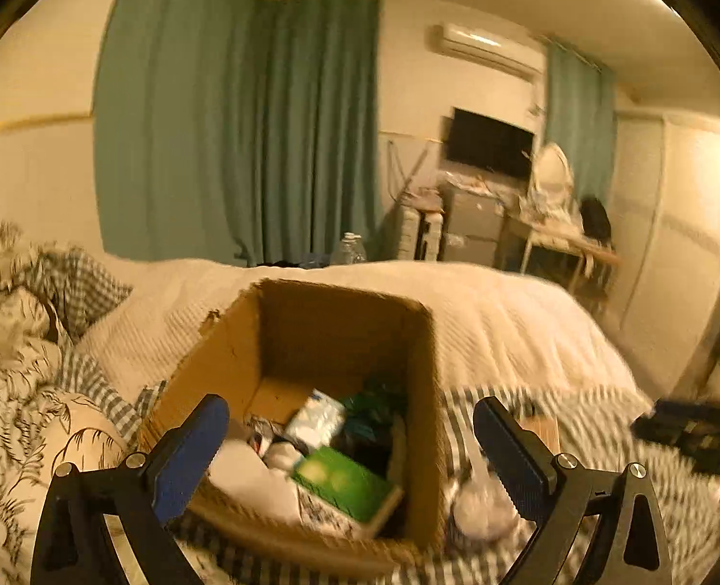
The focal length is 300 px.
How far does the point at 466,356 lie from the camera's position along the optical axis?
0.437m

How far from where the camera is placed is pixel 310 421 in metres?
0.302

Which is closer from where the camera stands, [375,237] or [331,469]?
[331,469]

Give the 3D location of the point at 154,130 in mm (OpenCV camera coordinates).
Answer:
(-794, -658, 838)

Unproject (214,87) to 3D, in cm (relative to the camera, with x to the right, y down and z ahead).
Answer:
(-77.7, -114.4, 120.5)

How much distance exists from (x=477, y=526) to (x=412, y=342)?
220 mm

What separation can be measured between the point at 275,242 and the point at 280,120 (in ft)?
3.235

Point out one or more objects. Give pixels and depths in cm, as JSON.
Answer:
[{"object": "bed", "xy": [507, 315], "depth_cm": 52.0}, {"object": "cluttered desk", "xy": [579, 245], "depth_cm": 142.7}, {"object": "grey-and-white checked blanket", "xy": [593, 431], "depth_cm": 27.3}]

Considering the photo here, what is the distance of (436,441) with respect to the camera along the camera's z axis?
0.629 feet

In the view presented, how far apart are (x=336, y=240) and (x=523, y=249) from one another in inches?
55.67

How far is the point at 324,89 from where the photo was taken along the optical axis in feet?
5.969

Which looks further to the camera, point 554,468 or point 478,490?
point 478,490

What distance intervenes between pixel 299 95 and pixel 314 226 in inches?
41.70

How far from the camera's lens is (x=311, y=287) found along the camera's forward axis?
356 millimetres

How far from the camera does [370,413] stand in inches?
12.88

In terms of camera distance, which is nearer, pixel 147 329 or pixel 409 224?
pixel 147 329

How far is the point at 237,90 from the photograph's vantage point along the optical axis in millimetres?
1463

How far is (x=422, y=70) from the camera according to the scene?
1730mm
